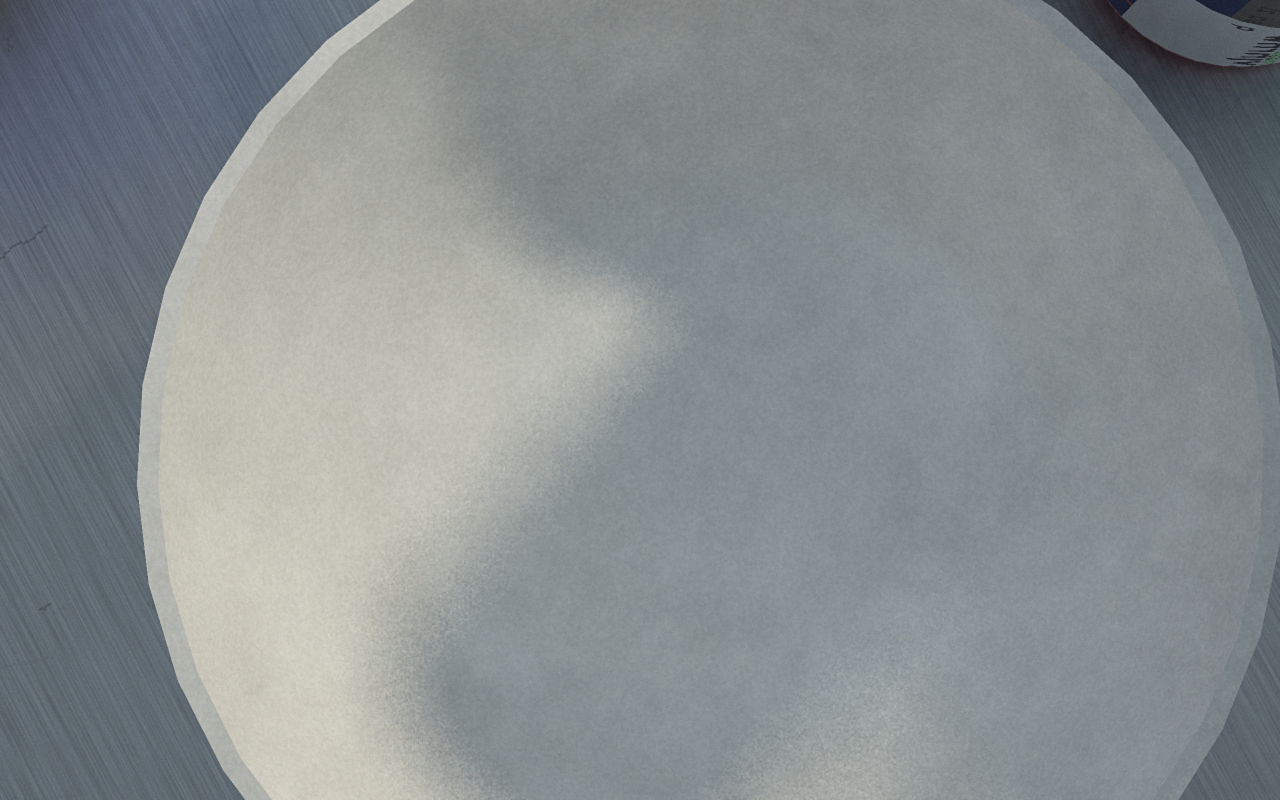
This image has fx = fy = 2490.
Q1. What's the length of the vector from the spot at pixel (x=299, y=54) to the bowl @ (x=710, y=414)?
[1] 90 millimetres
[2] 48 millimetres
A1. [1]

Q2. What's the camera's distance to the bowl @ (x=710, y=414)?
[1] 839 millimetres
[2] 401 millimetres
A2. [2]

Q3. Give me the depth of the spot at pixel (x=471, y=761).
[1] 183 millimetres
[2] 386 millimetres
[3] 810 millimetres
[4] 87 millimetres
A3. [2]

